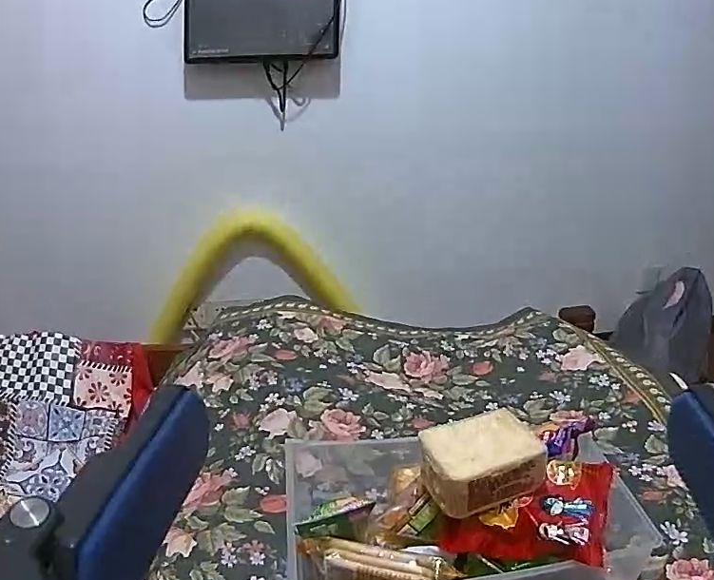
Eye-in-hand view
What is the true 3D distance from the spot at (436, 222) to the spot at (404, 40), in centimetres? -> Roughly 51.6 centimetres in a straight line.
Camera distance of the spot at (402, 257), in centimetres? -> Estimated at 166.5 centimetres.
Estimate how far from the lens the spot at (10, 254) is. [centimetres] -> It's 152.0 centimetres away.
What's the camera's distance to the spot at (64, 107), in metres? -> Its depth is about 1.399 metres.
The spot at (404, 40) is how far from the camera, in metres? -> The depth is 1.433 metres.
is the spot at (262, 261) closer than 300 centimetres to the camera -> yes
